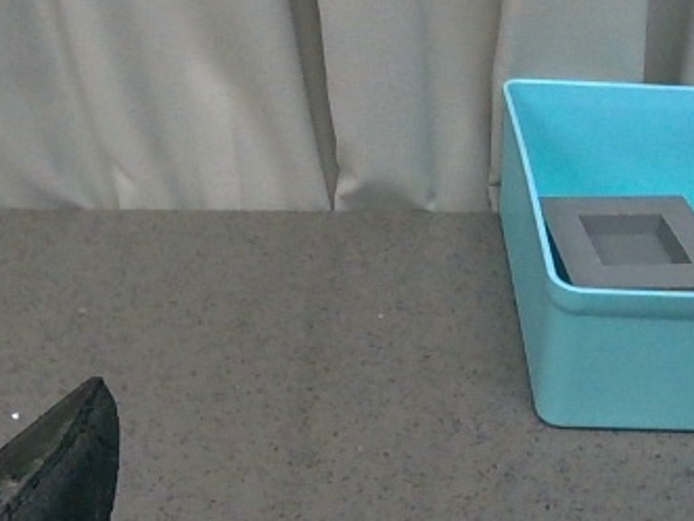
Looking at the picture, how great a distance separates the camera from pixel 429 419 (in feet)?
1.498

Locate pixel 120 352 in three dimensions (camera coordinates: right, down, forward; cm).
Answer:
(-13.5, 5.4, 50.2)

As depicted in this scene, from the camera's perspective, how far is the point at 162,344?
0.508 meters

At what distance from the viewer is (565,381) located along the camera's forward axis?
1.390 feet

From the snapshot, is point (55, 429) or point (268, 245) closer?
point (55, 429)

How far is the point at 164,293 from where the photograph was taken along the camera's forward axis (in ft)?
1.800

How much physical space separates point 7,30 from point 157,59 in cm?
9.8

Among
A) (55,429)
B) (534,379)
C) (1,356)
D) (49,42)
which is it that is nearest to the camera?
(55,429)

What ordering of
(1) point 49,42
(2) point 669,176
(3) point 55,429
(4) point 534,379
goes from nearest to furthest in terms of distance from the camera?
(3) point 55,429, (4) point 534,379, (1) point 49,42, (2) point 669,176

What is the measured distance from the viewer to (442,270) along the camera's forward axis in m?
0.572

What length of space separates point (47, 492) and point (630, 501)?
1.257ft

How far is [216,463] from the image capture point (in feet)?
1.418

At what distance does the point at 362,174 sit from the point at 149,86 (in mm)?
161

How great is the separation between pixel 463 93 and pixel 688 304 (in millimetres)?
267

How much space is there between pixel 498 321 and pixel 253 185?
0.214 metres

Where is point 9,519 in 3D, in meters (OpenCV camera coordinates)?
(-0.030, 0.023, 0.075)

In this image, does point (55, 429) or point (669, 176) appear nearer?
point (55, 429)

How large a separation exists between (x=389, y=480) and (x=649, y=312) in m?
0.152

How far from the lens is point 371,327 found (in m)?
0.521

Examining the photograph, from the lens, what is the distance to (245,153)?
24.03 inches

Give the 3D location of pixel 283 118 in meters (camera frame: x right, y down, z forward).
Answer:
(-0.044, -0.099, 0.584)

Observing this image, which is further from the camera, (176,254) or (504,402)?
(176,254)

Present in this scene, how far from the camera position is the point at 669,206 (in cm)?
48.1
